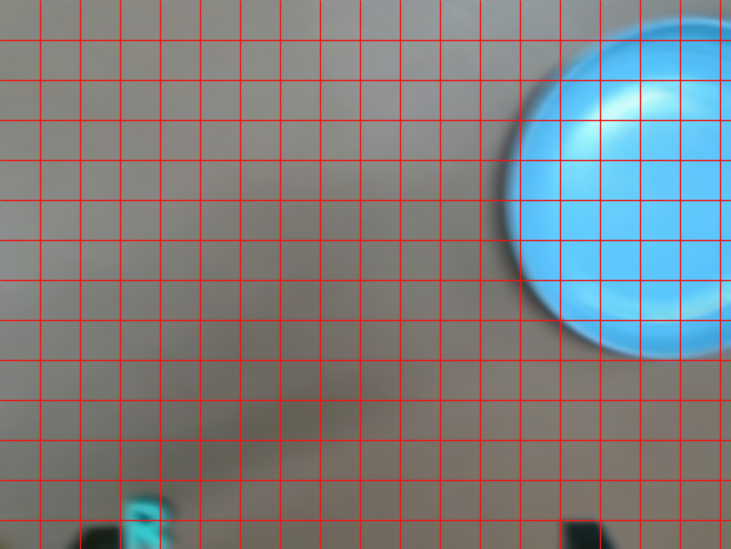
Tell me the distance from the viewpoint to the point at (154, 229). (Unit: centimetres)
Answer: 45.9 centimetres.
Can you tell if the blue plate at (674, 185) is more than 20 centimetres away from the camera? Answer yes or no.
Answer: Yes.
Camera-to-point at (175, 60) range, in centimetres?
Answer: 43.8 centimetres.
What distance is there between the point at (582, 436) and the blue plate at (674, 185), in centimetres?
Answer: 17.1 centimetres.
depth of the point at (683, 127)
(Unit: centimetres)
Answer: 43.5 centimetres.
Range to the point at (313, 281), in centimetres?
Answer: 46.3 centimetres.
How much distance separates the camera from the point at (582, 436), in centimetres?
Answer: 48.0 centimetres.
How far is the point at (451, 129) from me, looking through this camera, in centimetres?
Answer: 44.2 centimetres.
